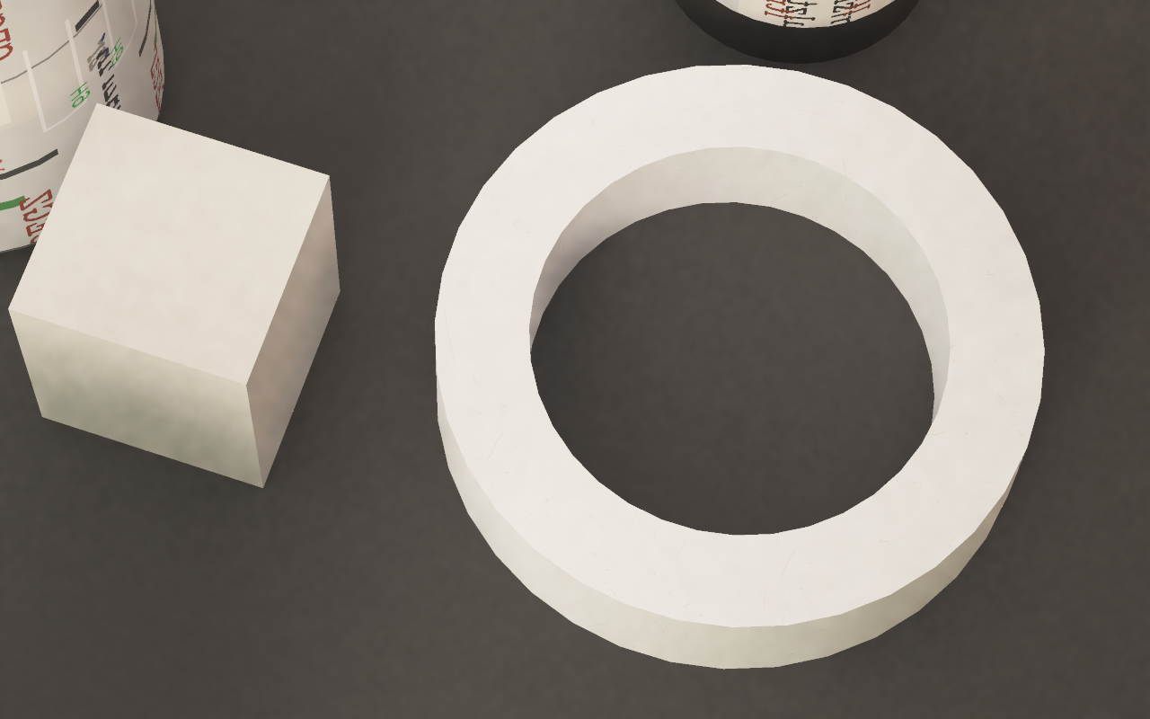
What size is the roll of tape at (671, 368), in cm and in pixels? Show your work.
Real span ~ 10.9 cm
Opposite edges: (437, 376), (1043, 357)
Span in pixels = sqrt((1043 - 437)**2 + (376 - 357)**2) = 606 px
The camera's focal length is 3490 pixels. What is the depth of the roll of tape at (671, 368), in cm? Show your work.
Distance from the camera = focal length * real span / span in pixels = 3490 * 10.9 / 606 = 62.8 cm
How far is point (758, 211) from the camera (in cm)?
66.5
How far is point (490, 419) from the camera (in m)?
0.621
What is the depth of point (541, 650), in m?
0.630
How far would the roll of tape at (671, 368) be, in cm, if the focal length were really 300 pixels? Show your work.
Distance from the camera = focal length * real span / span in pixels = 300 * 10.9 / 606 = 5.4 cm
